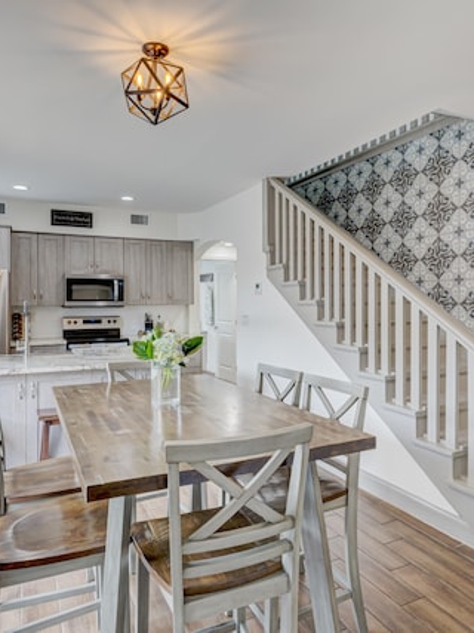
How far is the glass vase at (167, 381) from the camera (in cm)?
228.8
